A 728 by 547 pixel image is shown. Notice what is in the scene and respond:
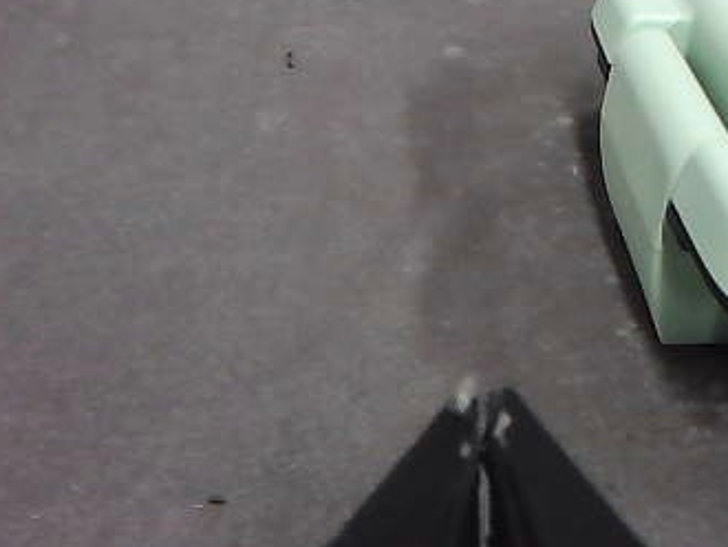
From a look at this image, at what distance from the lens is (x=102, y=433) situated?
283 mm

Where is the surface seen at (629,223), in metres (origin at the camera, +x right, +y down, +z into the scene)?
(0.085, -0.016, 0.316)

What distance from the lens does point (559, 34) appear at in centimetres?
48.3

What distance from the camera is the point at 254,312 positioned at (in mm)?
321

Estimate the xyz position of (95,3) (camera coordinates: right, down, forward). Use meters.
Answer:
(-0.132, -0.134, 0.506)

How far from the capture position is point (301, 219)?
360 mm

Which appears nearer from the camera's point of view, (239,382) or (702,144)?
(702,144)

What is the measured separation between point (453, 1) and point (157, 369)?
29.2cm

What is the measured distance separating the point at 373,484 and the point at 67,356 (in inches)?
3.98

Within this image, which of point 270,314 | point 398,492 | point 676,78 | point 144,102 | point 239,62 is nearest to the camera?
point 398,492

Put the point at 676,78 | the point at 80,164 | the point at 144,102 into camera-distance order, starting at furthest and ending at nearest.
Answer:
the point at 144,102 > the point at 80,164 > the point at 676,78

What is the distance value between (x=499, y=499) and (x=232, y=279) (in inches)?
9.30

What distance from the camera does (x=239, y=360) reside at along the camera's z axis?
0.30 metres

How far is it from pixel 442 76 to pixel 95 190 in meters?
0.16

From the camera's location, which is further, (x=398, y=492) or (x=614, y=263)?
(x=614, y=263)

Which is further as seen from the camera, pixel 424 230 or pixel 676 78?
pixel 424 230

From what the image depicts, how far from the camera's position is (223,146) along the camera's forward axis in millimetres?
398

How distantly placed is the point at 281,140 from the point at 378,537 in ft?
1.07

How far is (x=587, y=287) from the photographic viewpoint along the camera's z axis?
327 mm

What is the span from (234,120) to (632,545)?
34.8cm

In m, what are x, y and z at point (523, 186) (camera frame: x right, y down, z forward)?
(0.061, -0.033, 0.376)

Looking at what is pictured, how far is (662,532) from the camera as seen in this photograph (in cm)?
25.2

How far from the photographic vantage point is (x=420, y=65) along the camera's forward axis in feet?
1.49
